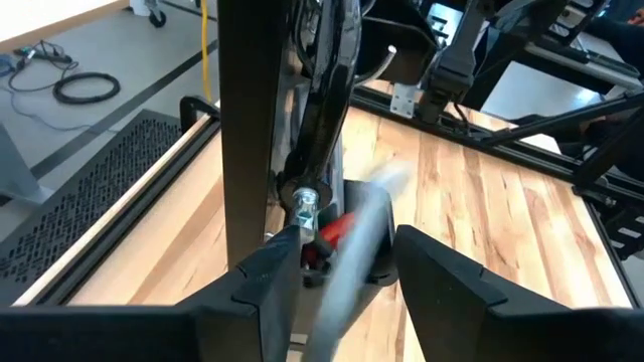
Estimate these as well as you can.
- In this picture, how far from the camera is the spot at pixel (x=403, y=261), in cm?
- Looks like 9.9 cm.
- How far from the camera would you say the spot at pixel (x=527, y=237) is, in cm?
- Around 56.5 cm.
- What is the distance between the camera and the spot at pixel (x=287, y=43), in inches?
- Somewhere near 4.1 in.
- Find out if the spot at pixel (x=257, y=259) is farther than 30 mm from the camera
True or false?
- True
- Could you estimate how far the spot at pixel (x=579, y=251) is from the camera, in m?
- 0.570 m from the camera.
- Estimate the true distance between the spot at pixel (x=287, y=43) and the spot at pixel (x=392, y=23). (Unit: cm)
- I get 21.1 cm.
